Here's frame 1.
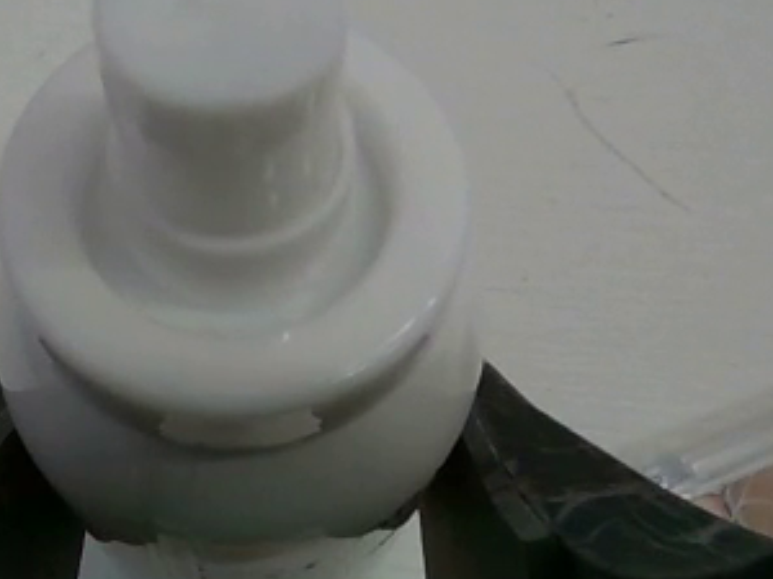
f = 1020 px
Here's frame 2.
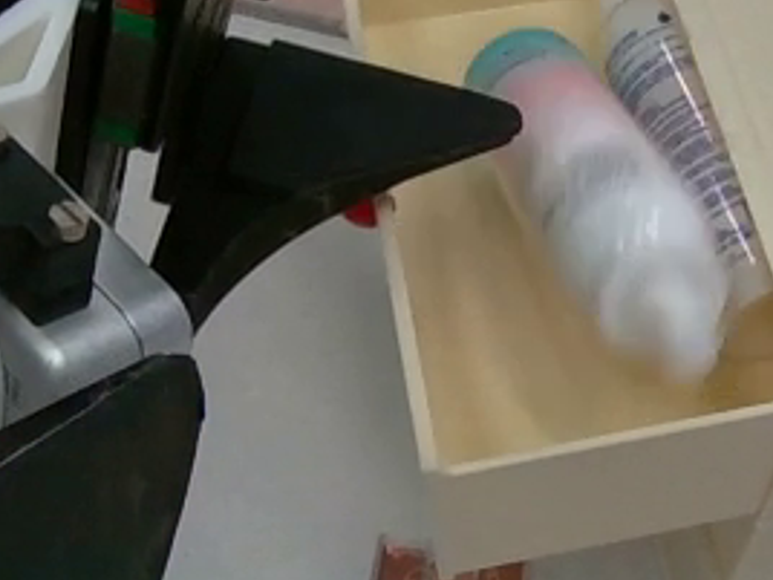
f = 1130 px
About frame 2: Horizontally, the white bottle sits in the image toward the right.
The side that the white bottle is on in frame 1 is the left.
